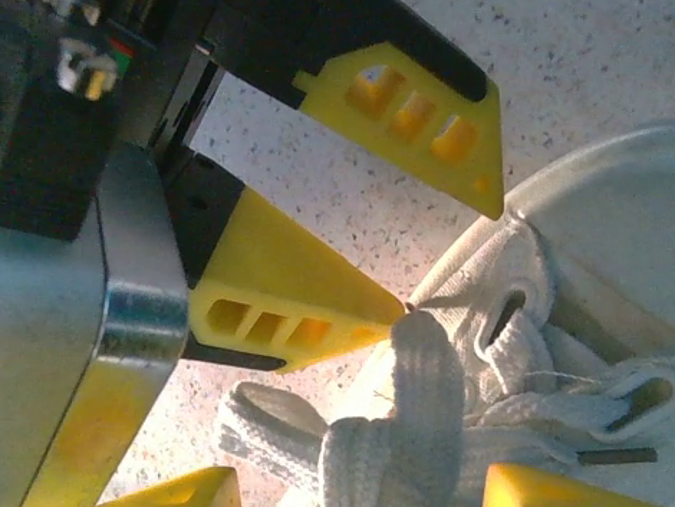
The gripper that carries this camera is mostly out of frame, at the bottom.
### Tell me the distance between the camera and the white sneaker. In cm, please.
~13.5 cm

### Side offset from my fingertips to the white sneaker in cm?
Right 6.3 cm

